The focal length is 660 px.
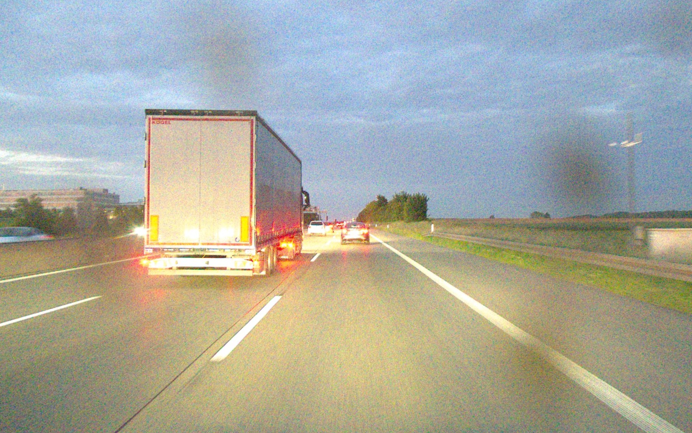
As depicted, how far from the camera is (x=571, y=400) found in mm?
5890

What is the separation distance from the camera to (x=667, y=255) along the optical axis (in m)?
14.4

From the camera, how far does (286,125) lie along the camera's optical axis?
1414 cm

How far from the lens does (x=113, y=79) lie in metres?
13.7

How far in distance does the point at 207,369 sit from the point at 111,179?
7.86m

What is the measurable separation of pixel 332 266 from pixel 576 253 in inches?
331

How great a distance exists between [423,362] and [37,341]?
5047 millimetres

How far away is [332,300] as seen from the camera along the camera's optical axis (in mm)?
13404

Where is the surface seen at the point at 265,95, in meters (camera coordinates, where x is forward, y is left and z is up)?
(14.01, 1.70, 2.43)

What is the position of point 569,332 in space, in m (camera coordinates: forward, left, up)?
(9.29, -3.17, -1.57)

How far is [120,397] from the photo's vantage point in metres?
5.88

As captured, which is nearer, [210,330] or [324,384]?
[324,384]

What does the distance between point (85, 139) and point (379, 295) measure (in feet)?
22.4

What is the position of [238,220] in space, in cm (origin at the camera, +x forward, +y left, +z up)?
(1398, 226, -8)

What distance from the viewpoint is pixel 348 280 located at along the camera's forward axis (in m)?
17.6

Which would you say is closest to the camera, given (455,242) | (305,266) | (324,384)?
(324,384)

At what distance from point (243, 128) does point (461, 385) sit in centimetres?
899

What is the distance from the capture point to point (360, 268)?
22086 mm

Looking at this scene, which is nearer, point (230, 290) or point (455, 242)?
point (230, 290)

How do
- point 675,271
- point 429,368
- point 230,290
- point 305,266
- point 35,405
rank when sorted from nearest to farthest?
1. point 35,405
2. point 429,368
3. point 675,271
4. point 230,290
5. point 305,266

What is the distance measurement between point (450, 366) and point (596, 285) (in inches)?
399

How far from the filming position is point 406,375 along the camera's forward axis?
6658mm
